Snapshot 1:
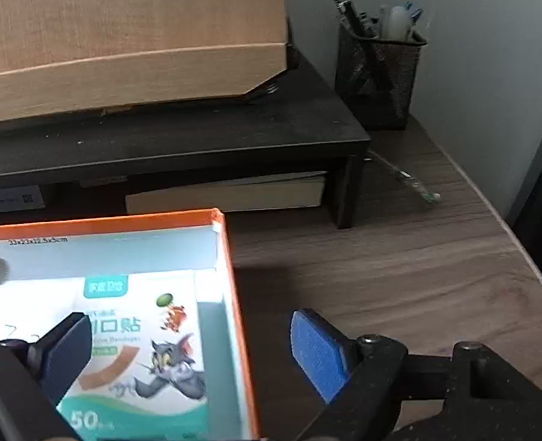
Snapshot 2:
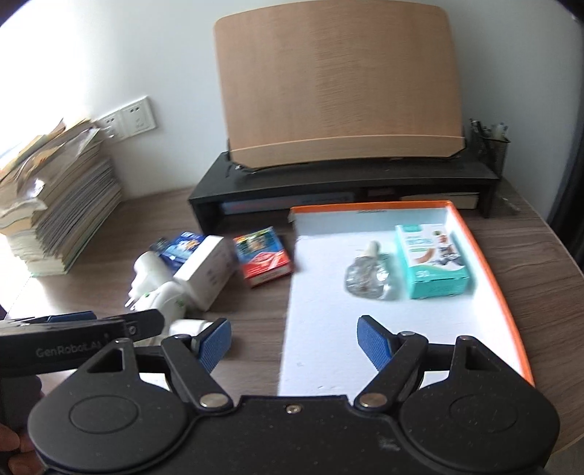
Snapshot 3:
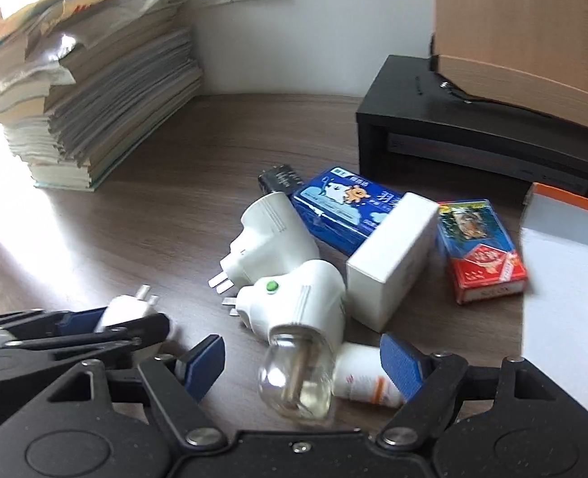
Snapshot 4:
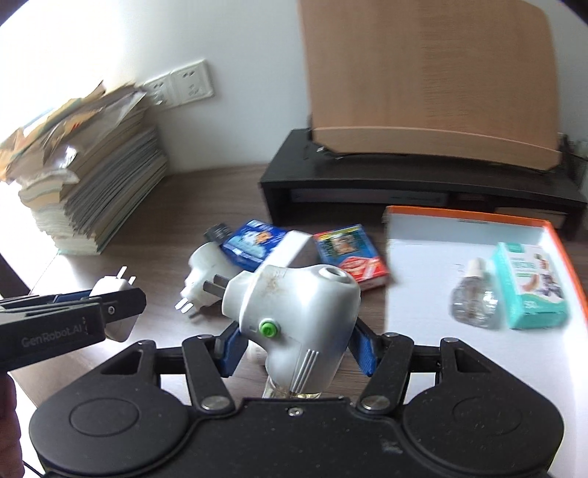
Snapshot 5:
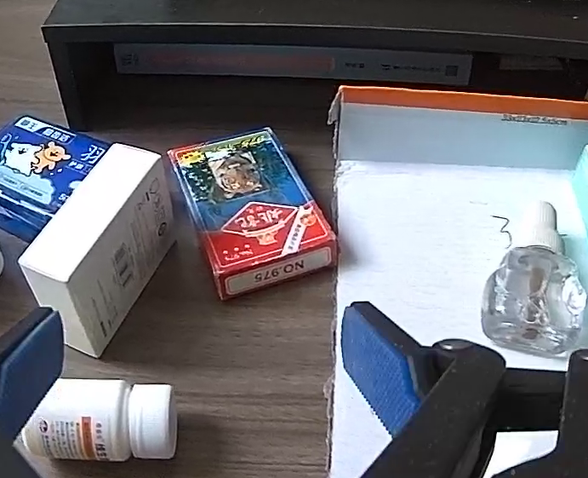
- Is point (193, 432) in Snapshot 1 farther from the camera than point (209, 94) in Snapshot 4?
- no
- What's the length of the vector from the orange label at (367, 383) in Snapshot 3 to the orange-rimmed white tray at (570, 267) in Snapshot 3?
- approximately 8.2 in
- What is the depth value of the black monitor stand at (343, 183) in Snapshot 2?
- approximately 14.2 in
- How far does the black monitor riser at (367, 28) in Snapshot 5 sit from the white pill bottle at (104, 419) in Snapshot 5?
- approximately 8.9 in
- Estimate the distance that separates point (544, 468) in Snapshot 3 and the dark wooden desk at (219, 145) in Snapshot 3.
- approximately 17.1 in
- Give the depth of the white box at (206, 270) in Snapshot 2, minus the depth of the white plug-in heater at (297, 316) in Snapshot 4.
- 8.1 in
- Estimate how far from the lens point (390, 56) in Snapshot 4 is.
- approximately 10.4 in
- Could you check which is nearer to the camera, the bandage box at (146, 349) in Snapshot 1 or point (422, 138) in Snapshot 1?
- the bandage box at (146, 349) in Snapshot 1
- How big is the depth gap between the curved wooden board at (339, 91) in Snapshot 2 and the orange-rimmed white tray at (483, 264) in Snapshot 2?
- approximately 4.2 in
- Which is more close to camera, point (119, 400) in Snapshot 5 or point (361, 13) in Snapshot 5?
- point (119, 400) in Snapshot 5
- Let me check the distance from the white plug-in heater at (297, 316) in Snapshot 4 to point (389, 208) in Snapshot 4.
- approximately 9.3 in
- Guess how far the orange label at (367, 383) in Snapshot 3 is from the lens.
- approximately 6.4 in
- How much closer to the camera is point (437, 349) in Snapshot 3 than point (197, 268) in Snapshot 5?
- 4.2 in
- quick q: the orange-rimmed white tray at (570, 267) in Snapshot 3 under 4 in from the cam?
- no
